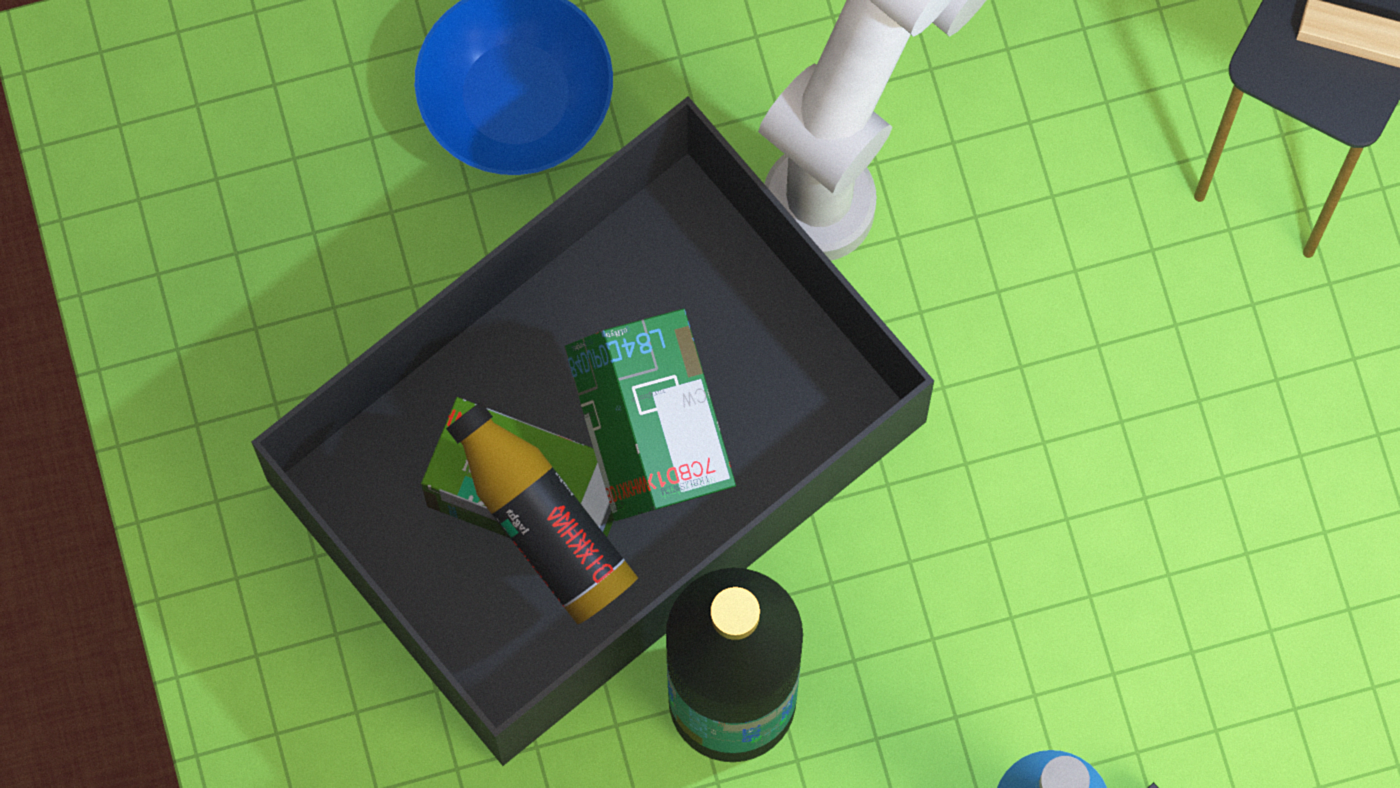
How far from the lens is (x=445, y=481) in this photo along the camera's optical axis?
3203 millimetres

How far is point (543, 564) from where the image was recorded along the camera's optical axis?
315.1 cm

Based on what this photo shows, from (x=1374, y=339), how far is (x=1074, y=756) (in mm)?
442

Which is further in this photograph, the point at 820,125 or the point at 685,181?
the point at 685,181

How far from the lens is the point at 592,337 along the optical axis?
3.154m

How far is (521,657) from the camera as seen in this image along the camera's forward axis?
325.1 cm

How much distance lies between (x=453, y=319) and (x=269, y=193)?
6.97 inches

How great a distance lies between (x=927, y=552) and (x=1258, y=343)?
277mm

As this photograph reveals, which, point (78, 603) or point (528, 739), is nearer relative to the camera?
point (528, 739)

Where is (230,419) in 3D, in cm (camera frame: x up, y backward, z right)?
(-1.8, -329.4, -32.7)

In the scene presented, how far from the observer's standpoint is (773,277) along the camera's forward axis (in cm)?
331.5

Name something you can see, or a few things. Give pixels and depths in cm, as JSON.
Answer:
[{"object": "bottle", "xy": [733, 663], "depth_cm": 298.1}]

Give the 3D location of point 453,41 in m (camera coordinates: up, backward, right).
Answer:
(0.249, -3.341, -0.174)

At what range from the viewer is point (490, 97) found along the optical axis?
10.978 feet

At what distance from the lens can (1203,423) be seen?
3.293 m

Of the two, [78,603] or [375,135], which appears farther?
[78,603]

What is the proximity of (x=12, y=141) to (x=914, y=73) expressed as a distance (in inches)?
41.52

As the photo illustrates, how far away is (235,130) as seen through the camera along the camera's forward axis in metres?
3.345
